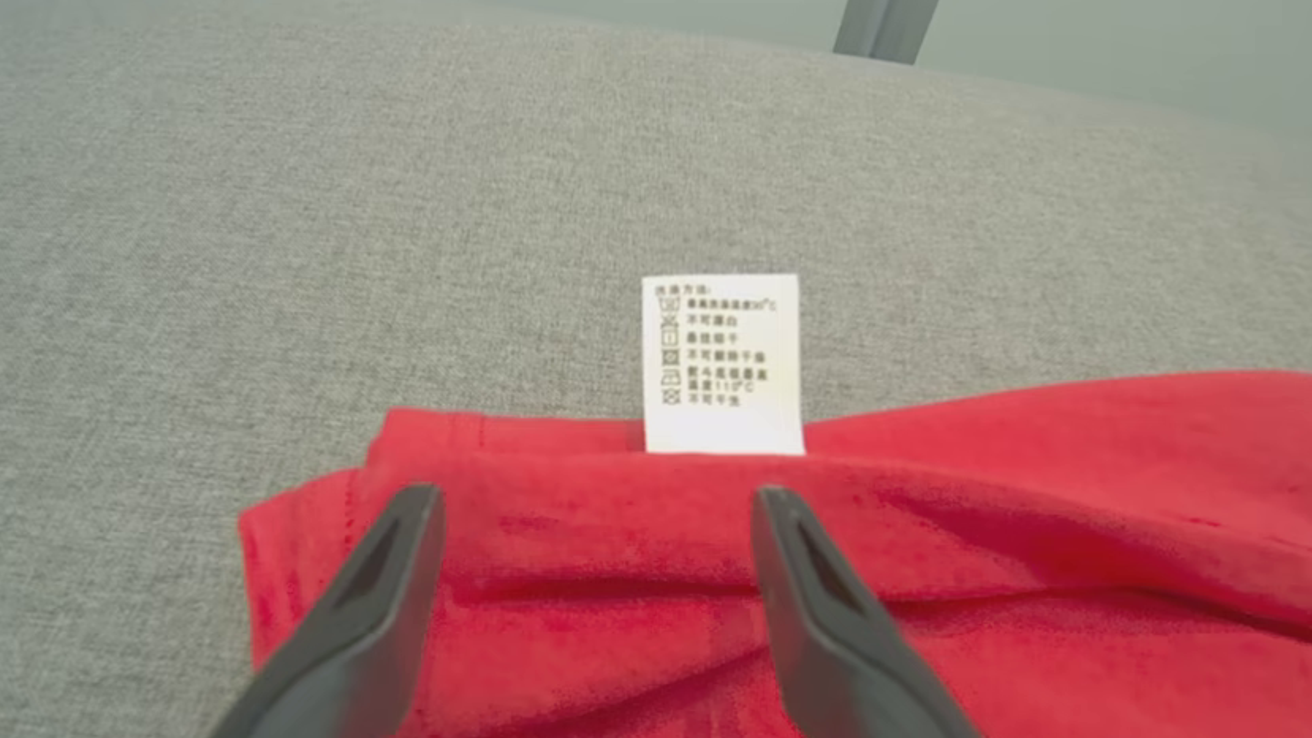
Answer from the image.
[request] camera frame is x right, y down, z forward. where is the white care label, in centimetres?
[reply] (2.4, -2.5, 12.5)
